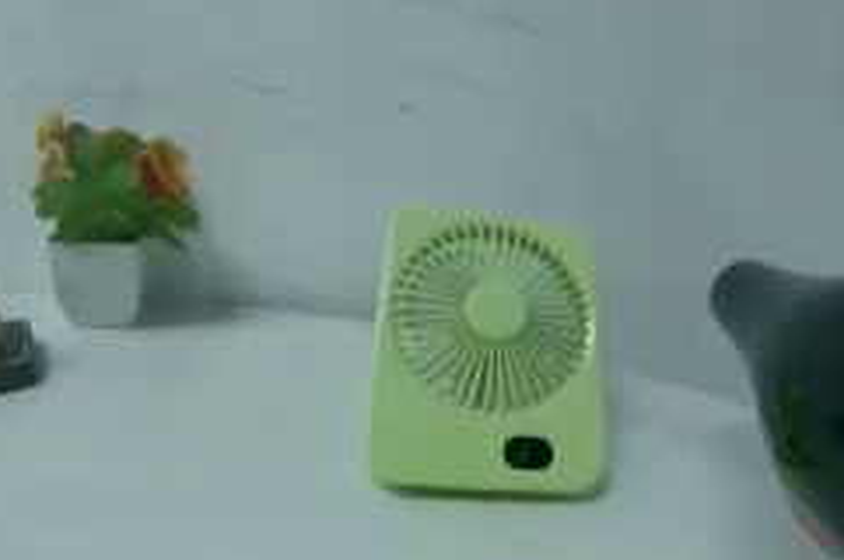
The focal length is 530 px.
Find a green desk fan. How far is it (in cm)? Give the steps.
Location: (488, 323)
Edge pixels: (484, 493), (495, 220)
Apparent span = sqrt((495 - 484)**2 + (493 - 220)**2) = 273 px
Real span ~ 15.3 cm
Distance = focal length * real span / apparent span = 530 * 15.3 / 273 = 29.7 cm
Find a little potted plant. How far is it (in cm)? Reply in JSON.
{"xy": [113, 187], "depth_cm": 28.6}
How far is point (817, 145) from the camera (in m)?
0.567
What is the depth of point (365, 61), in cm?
37.8
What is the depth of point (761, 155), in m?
0.541
